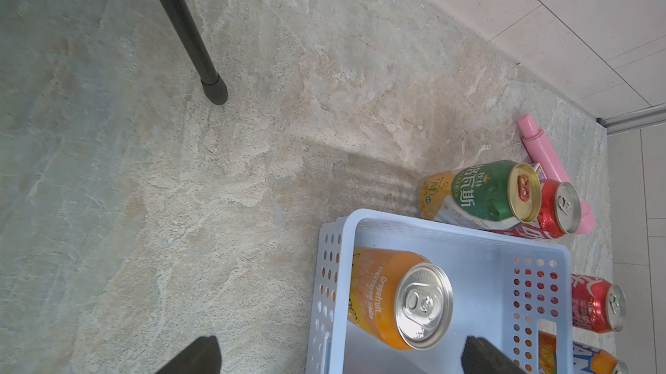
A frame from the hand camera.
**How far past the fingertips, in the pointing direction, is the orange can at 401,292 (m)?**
0.065

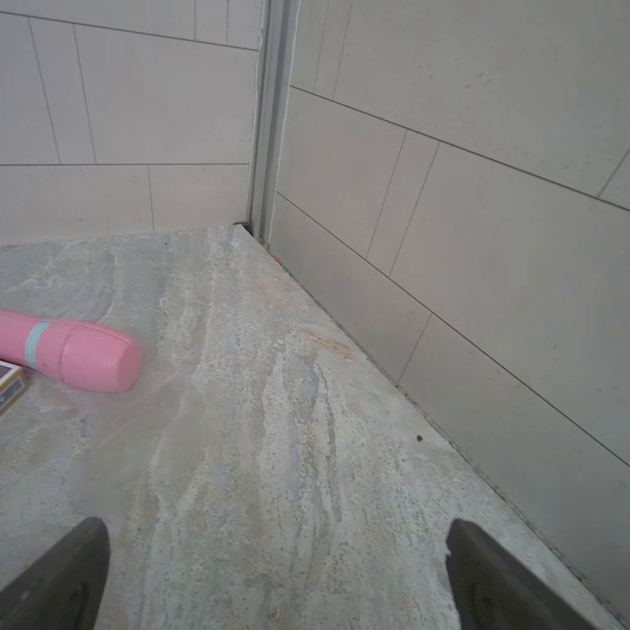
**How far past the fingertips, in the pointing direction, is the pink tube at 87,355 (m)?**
0.143

